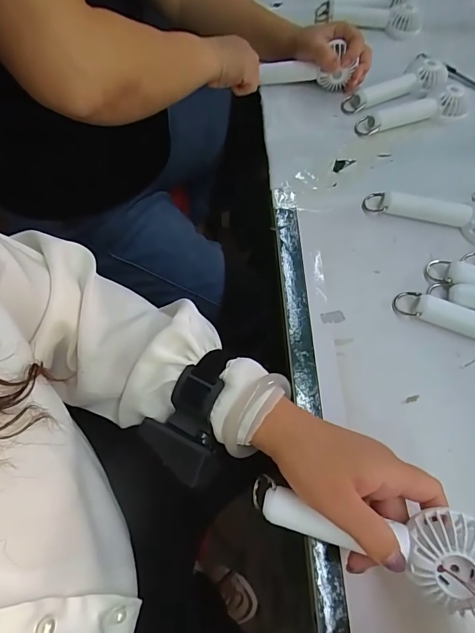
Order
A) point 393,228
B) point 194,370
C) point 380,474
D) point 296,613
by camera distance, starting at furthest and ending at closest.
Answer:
point 296,613 > point 393,228 > point 194,370 > point 380,474

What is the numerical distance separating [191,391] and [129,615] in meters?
0.156

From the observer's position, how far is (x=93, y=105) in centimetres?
31.9

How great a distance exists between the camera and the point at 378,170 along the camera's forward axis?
1.577 ft

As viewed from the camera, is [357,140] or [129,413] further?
[357,140]

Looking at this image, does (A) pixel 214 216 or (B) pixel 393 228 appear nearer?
(B) pixel 393 228

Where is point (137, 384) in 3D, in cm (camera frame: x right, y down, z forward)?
(-7.8, 5.3, 30.2)

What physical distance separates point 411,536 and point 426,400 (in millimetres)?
140

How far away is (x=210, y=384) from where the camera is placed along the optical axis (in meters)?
0.290

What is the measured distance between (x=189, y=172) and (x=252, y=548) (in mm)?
970

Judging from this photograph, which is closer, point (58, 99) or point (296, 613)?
point (58, 99)

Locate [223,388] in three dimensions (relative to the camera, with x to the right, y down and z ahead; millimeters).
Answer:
(-10, 54, 291)

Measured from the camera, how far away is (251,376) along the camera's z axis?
0.291 m

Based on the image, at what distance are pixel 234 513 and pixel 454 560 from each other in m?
0.945

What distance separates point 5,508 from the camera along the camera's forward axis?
0.185 m

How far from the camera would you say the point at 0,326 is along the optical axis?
0.684 ft

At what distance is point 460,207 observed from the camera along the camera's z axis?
448 mm

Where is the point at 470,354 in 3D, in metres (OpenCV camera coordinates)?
(0.224, 0.037, 0.374)

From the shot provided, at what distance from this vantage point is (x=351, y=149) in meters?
0.502

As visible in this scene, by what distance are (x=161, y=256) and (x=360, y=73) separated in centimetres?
39.2

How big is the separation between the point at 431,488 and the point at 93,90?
38.3 cm

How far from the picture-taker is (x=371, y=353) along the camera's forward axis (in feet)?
1.204

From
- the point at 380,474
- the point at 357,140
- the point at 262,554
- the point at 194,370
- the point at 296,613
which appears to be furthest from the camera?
the point at 262,554
